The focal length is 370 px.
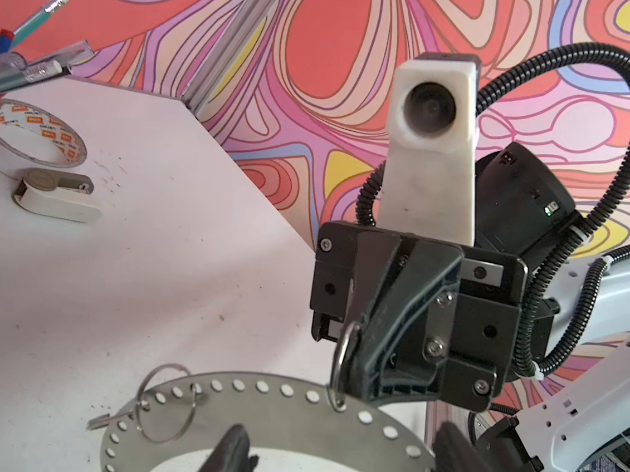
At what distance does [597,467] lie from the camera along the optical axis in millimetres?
778

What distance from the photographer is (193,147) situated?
668mm

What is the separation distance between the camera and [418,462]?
0.096m

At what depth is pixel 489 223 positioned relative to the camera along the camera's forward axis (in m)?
0.228

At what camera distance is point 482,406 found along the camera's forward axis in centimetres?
16.3

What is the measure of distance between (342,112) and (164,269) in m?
0.465

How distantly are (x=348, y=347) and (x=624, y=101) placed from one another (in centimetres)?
71.9

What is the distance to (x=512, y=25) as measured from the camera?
61.4cm

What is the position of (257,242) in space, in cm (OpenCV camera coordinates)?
(-8.9, 1.0, 60.5)

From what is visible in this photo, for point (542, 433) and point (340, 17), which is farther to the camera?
point (340, 17)

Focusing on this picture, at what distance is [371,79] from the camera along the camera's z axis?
712 mm

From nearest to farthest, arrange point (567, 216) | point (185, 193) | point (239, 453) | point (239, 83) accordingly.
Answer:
point (239, 453), point (567, 216), point (185, 193), point (239, 83)

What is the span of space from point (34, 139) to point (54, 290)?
19.3cm

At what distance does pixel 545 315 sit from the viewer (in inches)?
10.24

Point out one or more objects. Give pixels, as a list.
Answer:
- larger wire ring (163,403)
- keyring (268,408)

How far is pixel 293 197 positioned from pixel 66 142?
0.437 meters

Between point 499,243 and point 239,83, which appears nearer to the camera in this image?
point 499,243

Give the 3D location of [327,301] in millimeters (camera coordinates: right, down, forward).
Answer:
(8, 33, 201)
